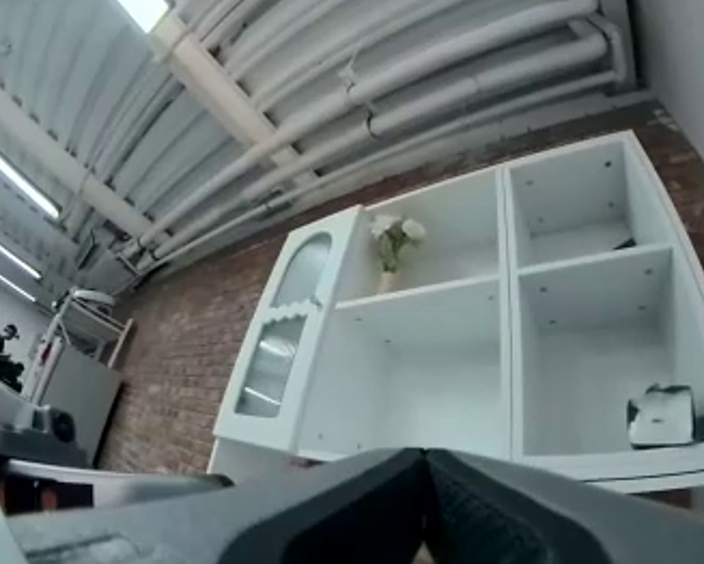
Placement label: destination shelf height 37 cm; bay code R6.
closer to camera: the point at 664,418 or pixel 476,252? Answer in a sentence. The point at 664,418 is closer to the camera.
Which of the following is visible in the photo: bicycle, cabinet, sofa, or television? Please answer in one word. Cabinet
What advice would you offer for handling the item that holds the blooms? Grip it gently and keep it upright.
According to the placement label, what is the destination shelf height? 37 cm
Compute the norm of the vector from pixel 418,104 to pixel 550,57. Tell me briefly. Close to 58.9 cm.
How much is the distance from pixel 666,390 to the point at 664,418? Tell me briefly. 3.8 cm
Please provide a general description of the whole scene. The view looks up at a white cabinet with open compartments and an open door with glass panels, standing near a brick wall. A vase of pale flowers rests in an upper compartment, and a small whitish item sits in a lower one. Pipes and bright strip lights run along the ceiling, and dark gripper fingers appear at the bottom edge.
